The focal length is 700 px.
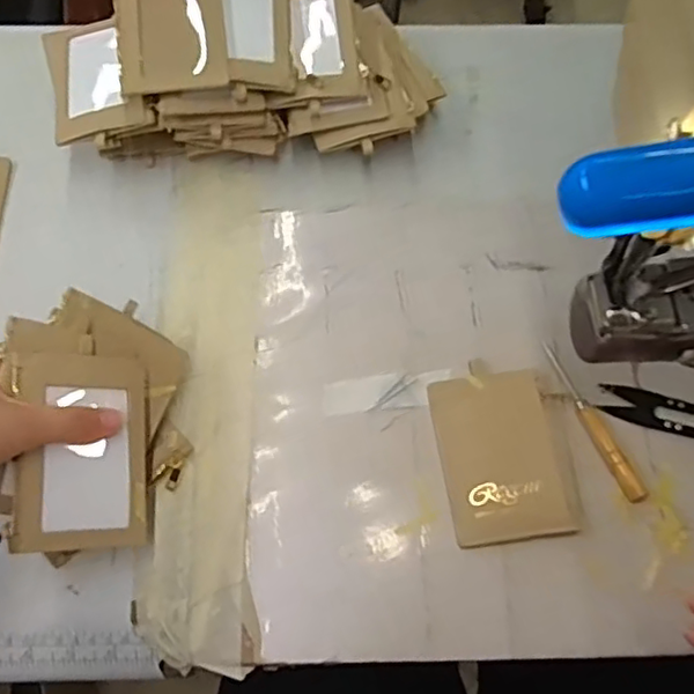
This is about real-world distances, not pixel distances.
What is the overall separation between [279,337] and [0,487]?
20.7 centimetres

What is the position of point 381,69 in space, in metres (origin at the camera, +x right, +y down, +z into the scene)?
(0.023, -0.203, 0.533)

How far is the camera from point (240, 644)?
402 millimetres

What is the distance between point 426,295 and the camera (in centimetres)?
50.9

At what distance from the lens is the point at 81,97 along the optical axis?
1.668 feet

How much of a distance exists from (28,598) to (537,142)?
479 mm

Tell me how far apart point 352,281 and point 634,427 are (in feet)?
0.704

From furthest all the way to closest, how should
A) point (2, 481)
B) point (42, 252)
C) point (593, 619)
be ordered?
point (42, 252)
point (593, 619)
point (2, 481)

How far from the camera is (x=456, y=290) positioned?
1.680 feet

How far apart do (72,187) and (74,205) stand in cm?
1.6

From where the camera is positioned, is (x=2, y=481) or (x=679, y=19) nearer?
(x=679, y=19)

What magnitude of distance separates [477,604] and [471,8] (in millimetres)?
1490

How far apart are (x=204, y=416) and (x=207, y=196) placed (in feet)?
0.602

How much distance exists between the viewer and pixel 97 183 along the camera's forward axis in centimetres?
53.1

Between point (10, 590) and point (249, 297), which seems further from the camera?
point (249, 297)

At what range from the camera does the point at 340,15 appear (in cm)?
53.9

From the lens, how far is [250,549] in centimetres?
42.7

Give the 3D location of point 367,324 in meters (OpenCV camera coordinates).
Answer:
(0.012, -0.015, 0.497)

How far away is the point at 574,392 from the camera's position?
48.1 cm

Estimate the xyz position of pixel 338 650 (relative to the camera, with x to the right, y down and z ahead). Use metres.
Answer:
(-0.006, 0.181, 0.407)

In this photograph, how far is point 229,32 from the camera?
19.68 inches

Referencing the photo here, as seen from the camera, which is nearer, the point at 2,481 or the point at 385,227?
the point at 2,481

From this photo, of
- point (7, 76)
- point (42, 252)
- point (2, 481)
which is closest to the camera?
point (2, 481)
